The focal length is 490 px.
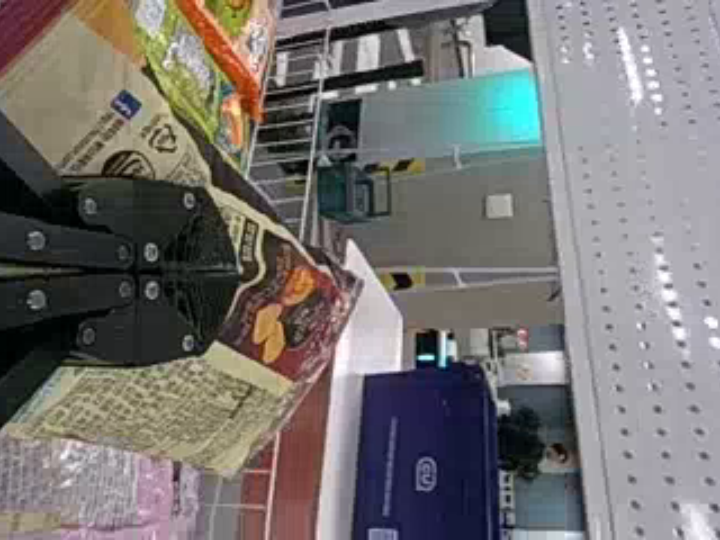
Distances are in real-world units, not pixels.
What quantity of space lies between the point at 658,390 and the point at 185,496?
358 mm

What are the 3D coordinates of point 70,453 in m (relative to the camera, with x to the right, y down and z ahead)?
(-0.161, 0.103, 0.287)

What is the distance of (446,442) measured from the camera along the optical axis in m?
1.15

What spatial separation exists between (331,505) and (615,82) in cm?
98.9

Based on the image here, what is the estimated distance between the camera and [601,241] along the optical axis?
407mm

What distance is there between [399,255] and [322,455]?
56.29 inches

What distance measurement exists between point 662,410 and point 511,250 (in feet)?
6.36

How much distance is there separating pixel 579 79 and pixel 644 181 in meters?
0.14

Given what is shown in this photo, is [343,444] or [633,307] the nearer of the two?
[633,307]

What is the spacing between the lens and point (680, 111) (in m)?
0.44

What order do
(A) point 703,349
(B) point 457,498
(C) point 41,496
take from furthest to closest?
1. (B) point 457,498
2. (A) point 703,349
3. (C) point 41,496

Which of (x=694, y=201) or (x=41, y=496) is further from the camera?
(x=694, y=201)

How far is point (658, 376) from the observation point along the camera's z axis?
1.157 feet

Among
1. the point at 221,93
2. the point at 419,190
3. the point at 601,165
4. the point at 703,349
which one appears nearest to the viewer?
the point at 703,349

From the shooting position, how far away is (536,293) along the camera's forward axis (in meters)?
2.43

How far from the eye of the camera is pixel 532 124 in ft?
7.28

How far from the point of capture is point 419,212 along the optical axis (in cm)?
243.7

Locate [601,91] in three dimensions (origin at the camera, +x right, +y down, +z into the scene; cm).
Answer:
(24.3, -18.0, 47.0)

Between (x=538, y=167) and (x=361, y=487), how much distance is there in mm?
1731

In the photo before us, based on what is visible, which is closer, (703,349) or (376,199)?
(703,349)

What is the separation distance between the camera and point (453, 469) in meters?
1.11

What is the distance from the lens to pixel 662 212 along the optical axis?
40.3 centimetres

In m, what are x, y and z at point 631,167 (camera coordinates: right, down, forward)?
(0.249, -0.094, 0.428)
